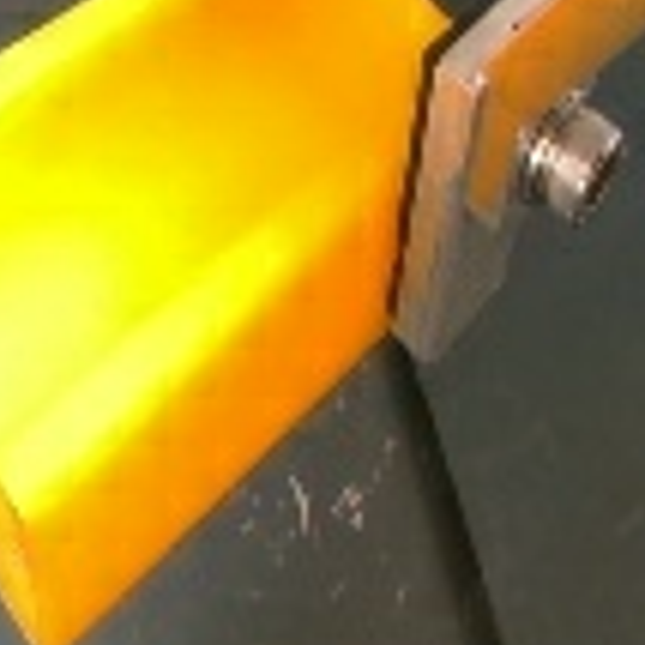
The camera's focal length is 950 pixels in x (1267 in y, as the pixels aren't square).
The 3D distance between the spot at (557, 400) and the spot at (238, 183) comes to 143mm.
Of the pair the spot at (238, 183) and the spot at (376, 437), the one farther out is the spot at (376, 437).
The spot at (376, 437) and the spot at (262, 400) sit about 163mm from each other.
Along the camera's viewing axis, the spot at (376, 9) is 155mm out.
